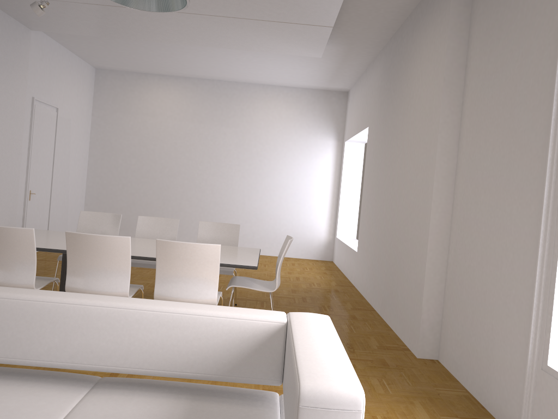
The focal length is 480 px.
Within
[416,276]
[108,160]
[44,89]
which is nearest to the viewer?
[416,276]

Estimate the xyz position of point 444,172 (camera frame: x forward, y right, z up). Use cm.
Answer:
(421, 144, 23)

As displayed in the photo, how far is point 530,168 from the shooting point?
3000mm

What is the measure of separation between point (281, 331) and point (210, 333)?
277 millimetres

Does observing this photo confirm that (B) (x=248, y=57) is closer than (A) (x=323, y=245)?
Yes

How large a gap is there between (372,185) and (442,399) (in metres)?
3.72

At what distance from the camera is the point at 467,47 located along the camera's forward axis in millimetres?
4191

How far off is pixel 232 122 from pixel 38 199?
3932 mm

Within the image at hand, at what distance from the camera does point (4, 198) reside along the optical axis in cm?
658

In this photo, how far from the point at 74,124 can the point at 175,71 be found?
2147 millimetres

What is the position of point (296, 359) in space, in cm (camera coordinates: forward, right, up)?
(148, 5, -49)

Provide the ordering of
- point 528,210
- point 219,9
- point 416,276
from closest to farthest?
point 528,210, point 416,276, point 219,9

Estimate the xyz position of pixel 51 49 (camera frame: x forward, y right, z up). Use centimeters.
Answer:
(790, -372, 245)

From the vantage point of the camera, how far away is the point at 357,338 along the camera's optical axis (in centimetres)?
468

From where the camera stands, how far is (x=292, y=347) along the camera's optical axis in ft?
5.24

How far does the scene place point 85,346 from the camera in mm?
1863

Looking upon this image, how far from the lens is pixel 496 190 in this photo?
342 cm

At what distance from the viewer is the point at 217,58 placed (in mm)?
8195

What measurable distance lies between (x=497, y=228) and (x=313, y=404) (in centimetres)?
256

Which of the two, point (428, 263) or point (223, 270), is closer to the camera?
point (428, 263)

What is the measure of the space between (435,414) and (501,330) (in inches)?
27.6

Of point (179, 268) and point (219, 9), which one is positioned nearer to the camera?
point (179, 268)

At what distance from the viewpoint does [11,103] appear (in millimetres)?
6563
